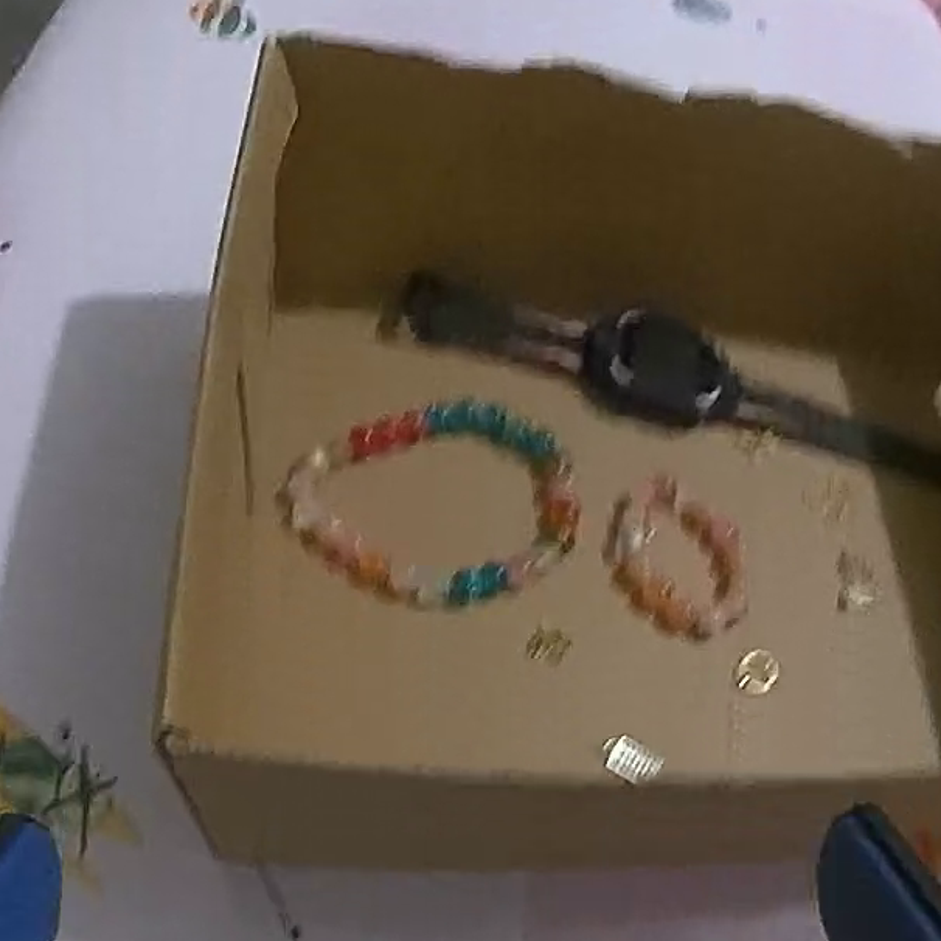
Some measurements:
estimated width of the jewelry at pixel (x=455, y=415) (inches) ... 3.6
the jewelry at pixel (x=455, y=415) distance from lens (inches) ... 12.6
